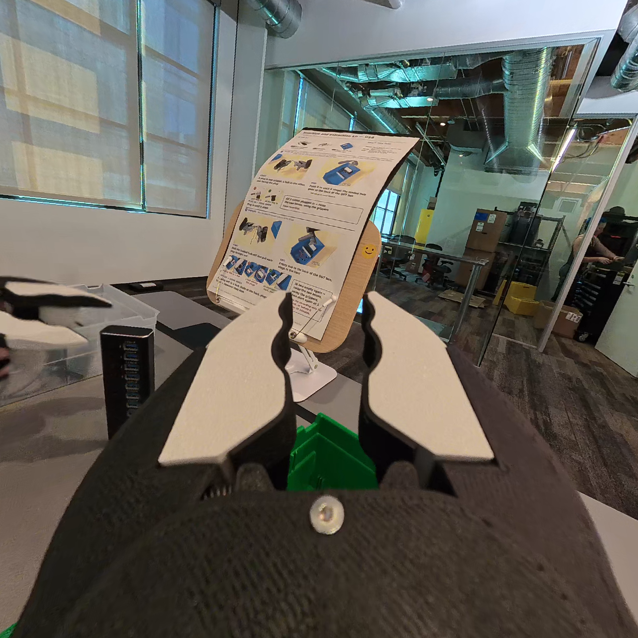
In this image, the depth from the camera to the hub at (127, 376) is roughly 0.37 meters.
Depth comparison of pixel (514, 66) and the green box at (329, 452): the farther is pixel (514, 66).
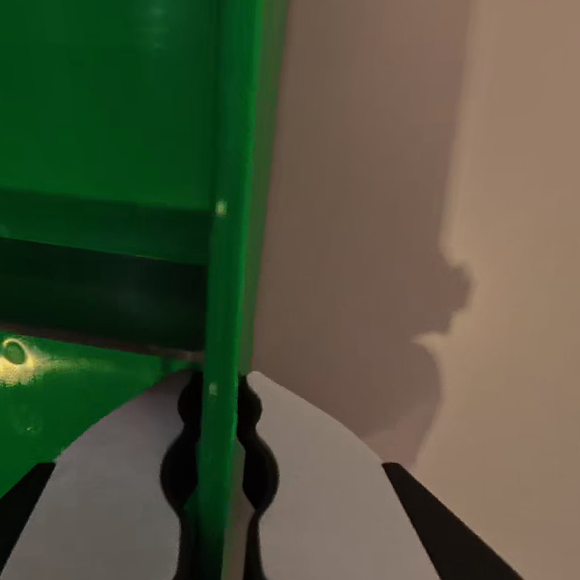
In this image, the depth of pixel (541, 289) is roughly 0.16 meters.
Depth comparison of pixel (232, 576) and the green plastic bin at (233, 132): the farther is pixel (232, 576).
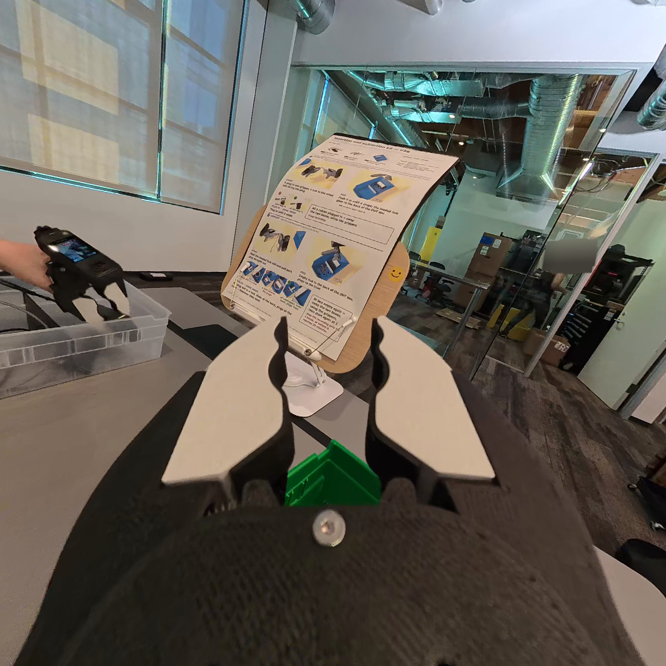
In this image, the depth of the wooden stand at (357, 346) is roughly 0.44 meters.
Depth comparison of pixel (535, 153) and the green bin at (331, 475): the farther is pixel (535, 153).
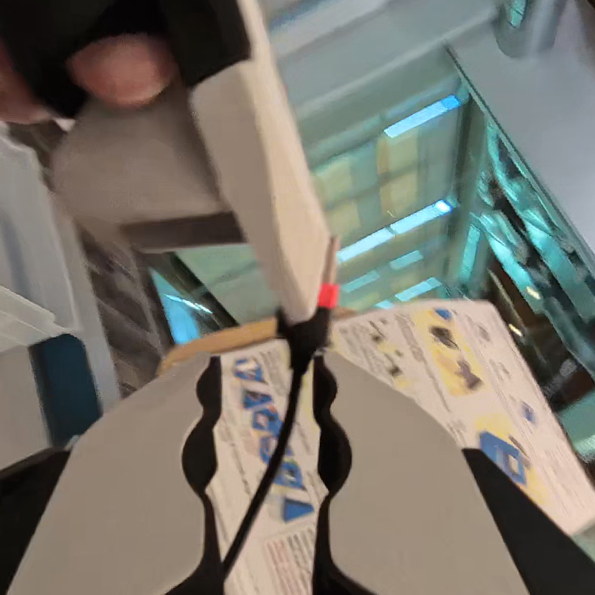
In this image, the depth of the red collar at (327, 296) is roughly 0.13 meters.
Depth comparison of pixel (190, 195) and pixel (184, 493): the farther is pixel (190, 195).
